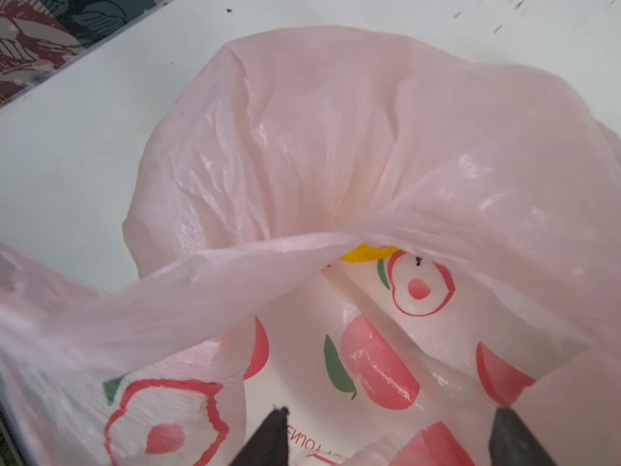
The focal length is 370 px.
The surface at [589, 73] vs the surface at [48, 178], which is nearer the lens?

surface at [589, 73]

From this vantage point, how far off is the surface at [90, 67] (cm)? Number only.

37.8

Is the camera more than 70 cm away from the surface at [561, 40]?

no

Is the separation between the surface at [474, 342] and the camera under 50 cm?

yes

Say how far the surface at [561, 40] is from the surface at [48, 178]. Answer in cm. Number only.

45.3

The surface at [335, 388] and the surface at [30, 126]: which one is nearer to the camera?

surface at [335, 388]

